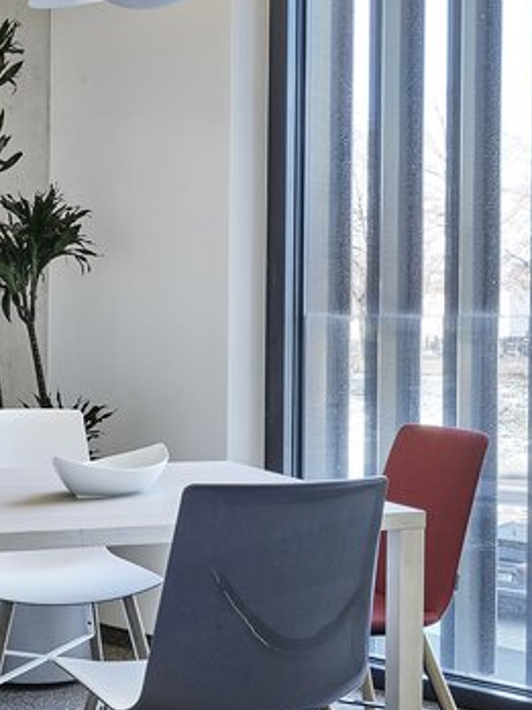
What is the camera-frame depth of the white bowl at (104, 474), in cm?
243.3
